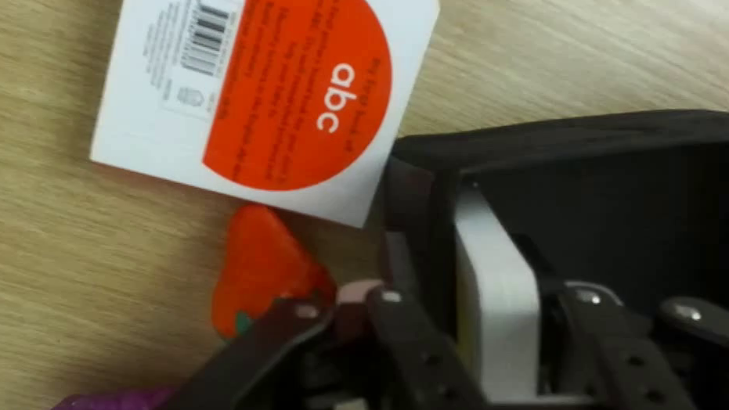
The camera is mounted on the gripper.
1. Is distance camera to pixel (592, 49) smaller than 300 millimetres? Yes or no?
yes
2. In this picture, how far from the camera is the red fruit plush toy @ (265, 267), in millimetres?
192 millimetres
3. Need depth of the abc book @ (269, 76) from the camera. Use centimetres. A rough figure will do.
20 centimetres
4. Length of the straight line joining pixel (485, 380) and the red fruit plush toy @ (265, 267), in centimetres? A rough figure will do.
9 centimetres
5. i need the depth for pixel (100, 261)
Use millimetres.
212 millimetres
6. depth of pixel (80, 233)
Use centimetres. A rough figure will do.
21 centimetres
